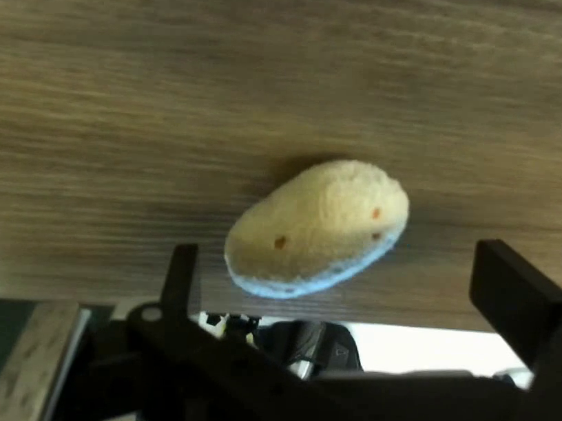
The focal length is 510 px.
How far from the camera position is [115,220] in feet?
0.586

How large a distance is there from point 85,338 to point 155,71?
0.251 ft

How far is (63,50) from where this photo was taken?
0.137 meters

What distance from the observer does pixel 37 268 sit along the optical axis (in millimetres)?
193

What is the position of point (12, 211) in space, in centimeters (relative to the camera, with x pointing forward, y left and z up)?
(17.4, 9.5, 0.0)

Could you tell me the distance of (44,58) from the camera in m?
0.138

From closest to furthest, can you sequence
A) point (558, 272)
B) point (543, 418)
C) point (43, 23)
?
point (543, 418), point (43, 23), point (558, 272)

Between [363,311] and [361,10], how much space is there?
13.0 centimetres

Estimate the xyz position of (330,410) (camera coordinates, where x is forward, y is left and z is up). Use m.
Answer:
(0.076, -0.007, -0.030)

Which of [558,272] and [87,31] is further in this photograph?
[558,272]

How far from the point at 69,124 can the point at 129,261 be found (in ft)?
0.203

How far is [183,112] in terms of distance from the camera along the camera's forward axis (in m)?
0.151

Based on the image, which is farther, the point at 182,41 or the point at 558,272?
the point at 558,272

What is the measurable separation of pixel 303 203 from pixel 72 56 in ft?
0.256

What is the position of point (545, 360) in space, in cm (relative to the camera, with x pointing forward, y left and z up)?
(9.4, -4.7, -2.7)

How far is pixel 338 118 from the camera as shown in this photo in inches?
6.13

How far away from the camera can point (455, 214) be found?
0.606 ft

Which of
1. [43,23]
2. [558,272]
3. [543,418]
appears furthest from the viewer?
[558,272]

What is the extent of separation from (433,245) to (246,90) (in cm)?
9.6

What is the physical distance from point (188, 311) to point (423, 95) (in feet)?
0.303

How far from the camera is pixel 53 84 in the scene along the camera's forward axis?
0.143 metres

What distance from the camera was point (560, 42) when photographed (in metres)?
0.144

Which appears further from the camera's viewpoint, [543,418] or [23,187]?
[23,187]
